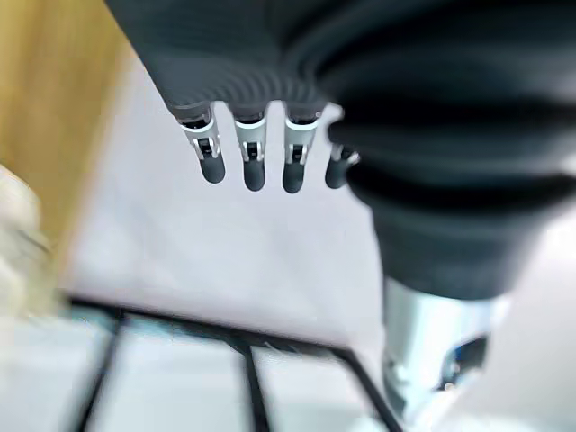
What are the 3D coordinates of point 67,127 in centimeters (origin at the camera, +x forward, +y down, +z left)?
(21.0, -8.2, 17.2)

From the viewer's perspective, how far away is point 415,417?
0.09m

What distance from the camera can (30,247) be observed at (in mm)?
245

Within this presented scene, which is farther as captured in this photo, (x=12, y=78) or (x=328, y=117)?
(x=328, y=117)

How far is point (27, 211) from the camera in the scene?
229 millimetres

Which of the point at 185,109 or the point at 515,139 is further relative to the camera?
the point at 185,109

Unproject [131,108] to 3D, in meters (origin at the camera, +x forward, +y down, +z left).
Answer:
(0.270, -0.123, 0.157)

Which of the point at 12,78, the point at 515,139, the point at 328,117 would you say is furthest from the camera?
the point at 328,117

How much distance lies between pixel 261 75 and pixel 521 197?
0.06 meters

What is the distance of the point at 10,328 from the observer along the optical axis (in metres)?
0.27

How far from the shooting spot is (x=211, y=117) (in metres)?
0.11

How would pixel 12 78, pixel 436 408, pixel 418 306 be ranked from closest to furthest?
pixel 418 306 → pixel 436 408 → pixel 12 78

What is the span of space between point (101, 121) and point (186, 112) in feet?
0.55

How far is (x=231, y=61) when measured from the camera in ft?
0.20

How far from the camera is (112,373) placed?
276 millimetres

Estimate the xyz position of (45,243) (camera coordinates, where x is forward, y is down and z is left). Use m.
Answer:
(0.247, 0.008, 0.222)

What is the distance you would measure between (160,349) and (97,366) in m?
0.06

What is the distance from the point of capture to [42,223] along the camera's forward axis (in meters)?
0.24

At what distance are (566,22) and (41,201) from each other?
0.31 meters

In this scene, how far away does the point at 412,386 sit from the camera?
0.255 ft

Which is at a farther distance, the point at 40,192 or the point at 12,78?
the point at 40,192

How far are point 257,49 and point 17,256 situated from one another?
1.011 feet

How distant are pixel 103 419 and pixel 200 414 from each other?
0.272 ft
